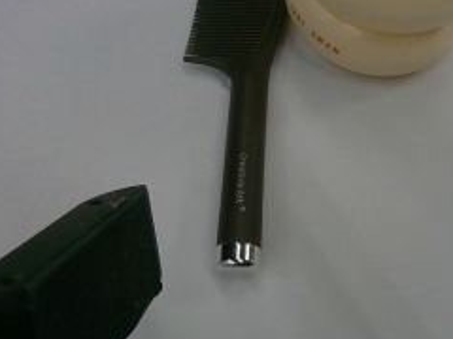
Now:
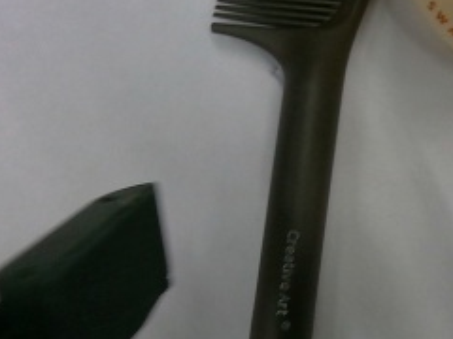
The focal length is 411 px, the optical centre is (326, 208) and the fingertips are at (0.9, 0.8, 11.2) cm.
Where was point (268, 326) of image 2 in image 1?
[231, 211]
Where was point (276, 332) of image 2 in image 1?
[236, 213]
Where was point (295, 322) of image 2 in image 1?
[249, 207]
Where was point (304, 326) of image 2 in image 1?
[256, 211]
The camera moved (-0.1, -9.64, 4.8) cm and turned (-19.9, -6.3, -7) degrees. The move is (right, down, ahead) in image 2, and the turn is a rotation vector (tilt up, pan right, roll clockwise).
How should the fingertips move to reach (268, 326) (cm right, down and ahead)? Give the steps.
Same point in image 1: (231, 211)
Lens distortion: small
Without the rotation = (231, 211) rotated by (19.9, 6.3, 7) degrees = (283, 55)
Parallax in y = 55 − 326 = -271 px
Pixels from centre = 55 − 208 = -153 px
Depth = (focal length × move down − pixels from centre × move ahead) / parallax = (411 × (-9.64) − (-153) × 4.8) / (-271) = (-3962.04 − (-734.4)) / (-271) = -3227.64 / (-271) = 11.9 cm
Right of the camera = (x − centre x) × depth / focal length = (268 − 326) × 11.9 / 411 = -1.7 cm
Down from the camera = (y − centre y) × depth / focal length = (326 − 208) × 11.9 / 411 = 3.4 cm
Offset = (right, down, depth) − fingertips = (-1.7, 3.4, 11.9) − (0.9, 0.8, 11.2) = (-2.6, 2.6, 0.7) cm
Between the fingers? no
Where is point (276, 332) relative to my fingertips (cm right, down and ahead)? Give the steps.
Same point in image 1: (236, 213)
Lens distortion: small
Without the rotation = (236, 213) rotated by (19.9, 6.3, 7) degrees = (288, 57)
Parallax in y = 57 − 332 = -275 px
Pixels from centre = 57 − 208 = -151 px
Depth = (focal length × move down − pixels from centre × move ahead) / parallax = (411 × (-9.64) − (-151) × 4.8) / (-275) = (-3962.04 − (-724.8)) / (-275) = -3237.24 / (-275) = 11.8 cm
Right of the camera = (x − centre x) × depth / focal length = (276 − 326) × 11.8 / 411 = -1.4 cm
Down from the camera = (y − centre y) × depth / focal length = (332 − 208) × 11.8 / 411 = 3.6 cm
Offset = (right, down, depth) − fingertips = (-1.4, 3.6, 11.8) − (0.9, 0.8, 11.2) = (-2.3, 2.8, 0.6) cm
Between the fingers? no
